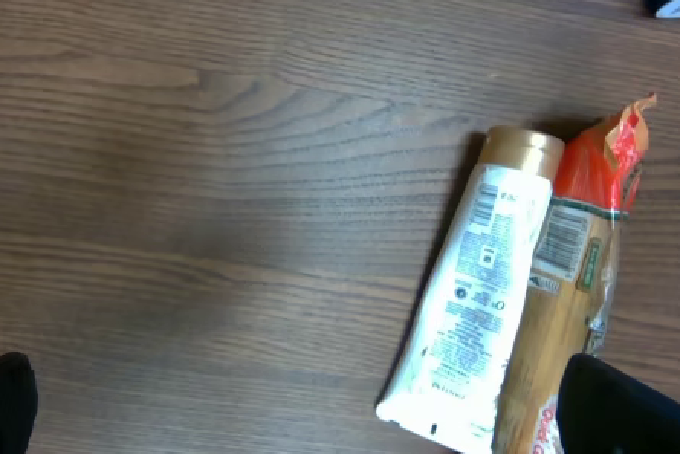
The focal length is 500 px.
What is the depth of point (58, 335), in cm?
33.0
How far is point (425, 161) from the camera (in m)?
0.342
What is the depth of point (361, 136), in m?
0.337
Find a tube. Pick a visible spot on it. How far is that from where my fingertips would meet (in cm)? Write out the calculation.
Where the fingertips would meet: pixel (285, 382), depth ~ 9.5 cm
Tube: pixel (437, 401), depth ~ 32.9 cm
Forward = object depth - fingertip depth = 32.9 - 9.5 = 23.4 cm
Right of the fingertips ~ 9.9 cm
Down from the fingertips ~ 9.5 cm
Total distance = sqrt(forward**2 + right**2 + down**2) = sqrt(23.4**2 + 9.9**2 + 9.5**2) = 27.1 cm
